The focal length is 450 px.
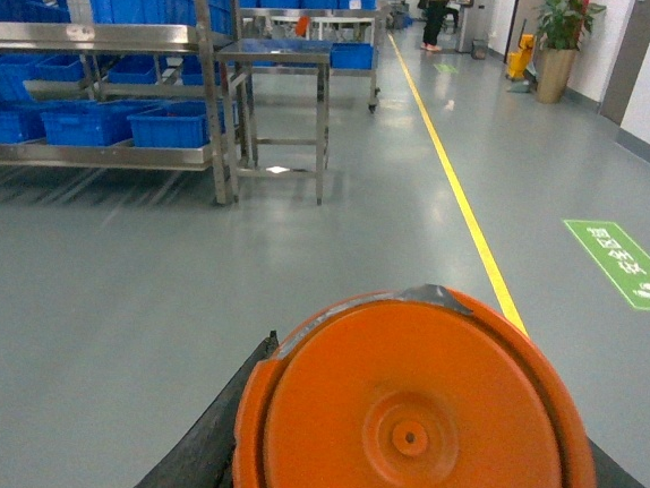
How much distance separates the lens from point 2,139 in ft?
7.601

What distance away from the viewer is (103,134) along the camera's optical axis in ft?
7.382

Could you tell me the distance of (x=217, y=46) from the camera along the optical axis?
2.300 m

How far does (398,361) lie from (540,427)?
21mm

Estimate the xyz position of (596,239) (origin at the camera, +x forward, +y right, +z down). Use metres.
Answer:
(2.225, 1.322, -0.022)

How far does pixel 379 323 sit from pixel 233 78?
8.220 feet

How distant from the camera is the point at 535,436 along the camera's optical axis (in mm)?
69

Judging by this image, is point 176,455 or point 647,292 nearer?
point 176,455

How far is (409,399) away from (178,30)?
7.115 feet

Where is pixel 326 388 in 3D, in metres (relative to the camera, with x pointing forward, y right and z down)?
(0.067, 0.000, 0.021)

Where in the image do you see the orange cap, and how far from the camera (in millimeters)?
(415, 414), 64 millimeters

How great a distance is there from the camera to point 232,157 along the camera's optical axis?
2.431 meters

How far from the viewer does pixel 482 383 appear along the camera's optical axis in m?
0.064

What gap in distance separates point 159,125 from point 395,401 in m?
2.343

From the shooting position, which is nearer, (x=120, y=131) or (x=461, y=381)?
(x=461, y=381)

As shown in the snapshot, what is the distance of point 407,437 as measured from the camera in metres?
0.064

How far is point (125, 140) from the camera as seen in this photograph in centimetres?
235.4

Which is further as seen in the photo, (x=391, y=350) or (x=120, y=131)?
(x=120, y=131)
